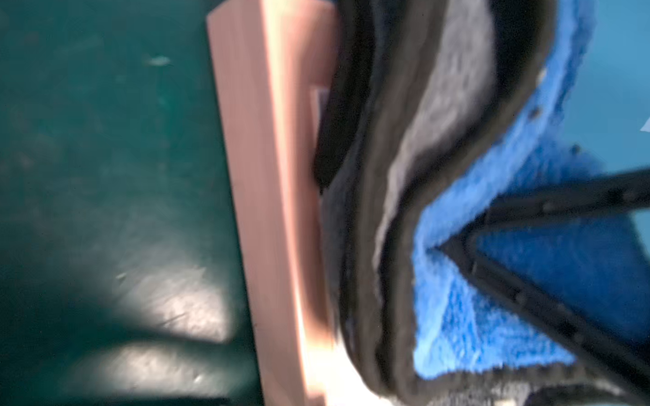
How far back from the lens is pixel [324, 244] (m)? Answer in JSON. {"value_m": 0.077}
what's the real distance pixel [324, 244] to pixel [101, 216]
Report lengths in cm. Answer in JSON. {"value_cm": 5.0}
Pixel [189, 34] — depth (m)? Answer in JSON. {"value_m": 0.068}
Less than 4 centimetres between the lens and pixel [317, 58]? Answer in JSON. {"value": false}
